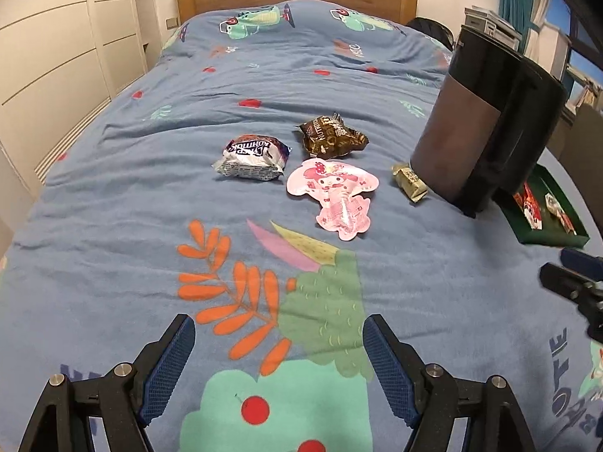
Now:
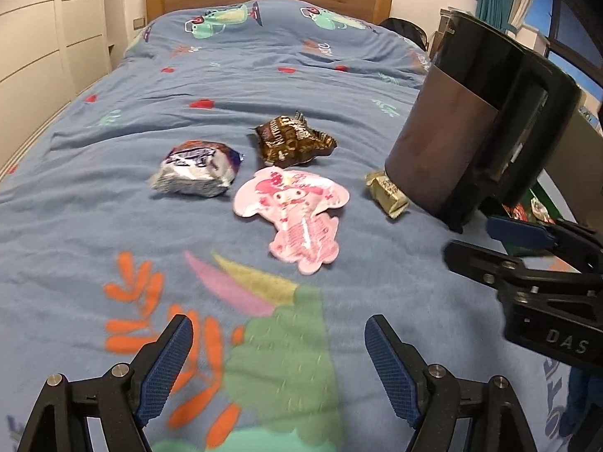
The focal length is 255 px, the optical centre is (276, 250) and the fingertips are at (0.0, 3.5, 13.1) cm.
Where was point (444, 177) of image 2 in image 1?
[459, 170]
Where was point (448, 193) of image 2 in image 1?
[462, 183]
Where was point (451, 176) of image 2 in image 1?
[465, 169]
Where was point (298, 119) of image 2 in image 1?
[336, 119]
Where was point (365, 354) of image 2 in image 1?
[390, 304]
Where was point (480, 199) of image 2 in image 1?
[491, 190]
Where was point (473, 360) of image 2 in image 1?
[482, 321]
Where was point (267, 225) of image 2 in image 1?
[314, 203]
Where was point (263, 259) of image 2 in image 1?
[311, 228]
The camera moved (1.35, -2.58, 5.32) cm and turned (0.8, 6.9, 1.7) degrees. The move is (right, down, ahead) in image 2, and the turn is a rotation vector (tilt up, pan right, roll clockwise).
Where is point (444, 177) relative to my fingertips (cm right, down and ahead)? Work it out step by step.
Match in image 1: (459, 170)
Lens distortion: too large to triangulate
Estimated depth ≈ 22.4 cm
Right of the camera ≈ 18.3 cm
Down from the camera ≈ -7.9 cm
From the fingertips = (right, down, depth) − fingertips = (18.3, -7.9, 22.4) − (0.0, 3.5, 13.1) = (18.3, -11.4, 9.3) cm
Between the fingers? no
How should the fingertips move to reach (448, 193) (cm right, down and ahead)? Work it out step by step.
Match in image 1: (462, 183)
Lens distortion: too large to triangulate
Estimated depth ≈ 23.1 cm
Right of the camera ≈ 19.2 cm
Down from the camera ≈ -6.3 cm
From the fingertips = (right, down, depth) − fingertips = (19.2, -6.3, 23.1) − (0.0, 3.5, 13.1) = (19.2, -9.8, 10.0) cm
Between the fingers? no
